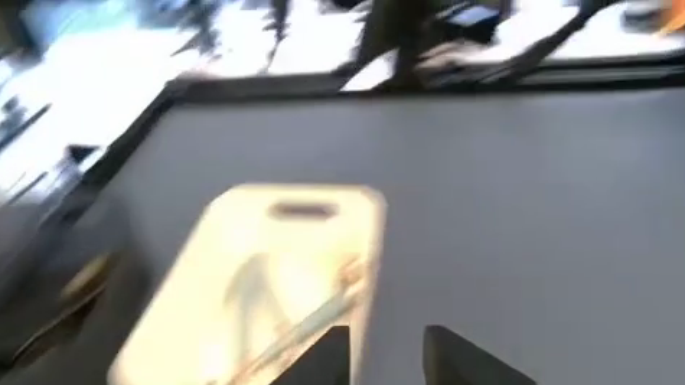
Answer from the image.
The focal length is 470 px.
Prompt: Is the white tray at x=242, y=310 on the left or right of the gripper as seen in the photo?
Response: left

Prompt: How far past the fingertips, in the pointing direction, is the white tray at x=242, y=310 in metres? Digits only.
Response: 0.254

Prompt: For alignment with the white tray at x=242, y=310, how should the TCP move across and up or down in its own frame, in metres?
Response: 0.093 to the left, 0.114 down

